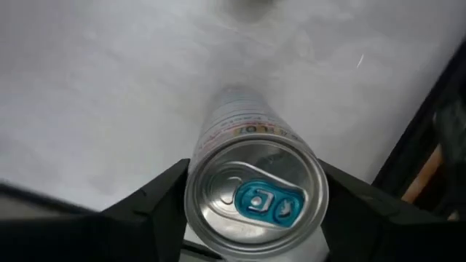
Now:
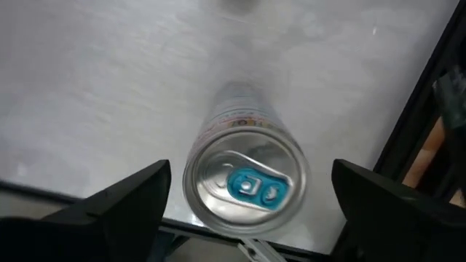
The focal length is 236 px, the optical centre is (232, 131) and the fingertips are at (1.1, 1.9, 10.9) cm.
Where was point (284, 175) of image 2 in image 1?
[298, 187]
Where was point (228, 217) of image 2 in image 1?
[235, 238]
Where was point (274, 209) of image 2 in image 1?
[288, 226]
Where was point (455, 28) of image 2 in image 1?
[454, 69]
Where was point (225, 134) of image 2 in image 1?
[232, 143]
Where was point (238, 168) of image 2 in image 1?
[247, 181]
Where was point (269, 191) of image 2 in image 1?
[282, 206]
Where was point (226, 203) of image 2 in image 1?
[234, 221]
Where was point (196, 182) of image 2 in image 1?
[198, 199]
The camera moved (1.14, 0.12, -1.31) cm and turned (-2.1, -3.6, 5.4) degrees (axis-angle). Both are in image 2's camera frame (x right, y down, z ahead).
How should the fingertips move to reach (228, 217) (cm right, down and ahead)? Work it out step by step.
In image 1: (235, 238)
Lens distortion: small
Without the rotation = (235, 238) rotated by (2.1, 3.6, -5.4) degrees = (259, 227)
Disparity in x = 259 − 228 = 31 px
Pixels from centre = 259 − 232 = 27 px
Depth = (focal length × move right − pixels from centre × move ahead) / disparity = (236 × 1.14 − 27 × (-1.31)) / 31 = (269.04 − (-35.37)) / 31 = 304.41 / 31 = 9.8 cm
Right of the camera = (x − centre x) × depth / focal length = (228 − 232) × 9.8 / 236 = -0.2 cm
Down from the camera = (y − centre y) × depth / focal length = (217 − 131) × 9.8 / 236 = 3.6 cm
From the fingertips = (right, down, depth) − fingertips = (-0.2, 3.6, 9.8) − (1.1, 1.9, 10.9) = (-1.3, 1.7, -1.1) cm
Is that point where the fingertips would close? maybe
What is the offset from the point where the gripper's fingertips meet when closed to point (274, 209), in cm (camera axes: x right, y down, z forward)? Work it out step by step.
In image 1: (288, 226)
Lens distortion: small
Without the rotation = (288, 226) rotated by (2.1, 3.6, -5.4) degrees = (311, 211)
Disparity in x = 311 − 274 = 37 px
Pixels from centre = 311 − 232 = 79 px
Depth = (focal length × move right − pixels from centre × move ahead) / disparity = (236 × 1.14 − 79 × (-1.31)) / 37 = (269.04 − (-103.49)) / 37 = 372.53 / 37 = 10.1 cm
Right of the camera = (x − centre x) × depth / focal length = (274 − 232) × 10.1 / 236 = 1.8 cm
Down from the camera = (y − centre y) × depth / focal length = (209 − 131) × 10.1 / 236 = 3.3 cm
From the fingertips = (right, down, depth) − fingertips = (1.8, 3.3, 10.1) − (1.1, 1.9, 10.9) = (0.7, 1.4, -0.8) cm
Is that point where the fingertips would close? maybe
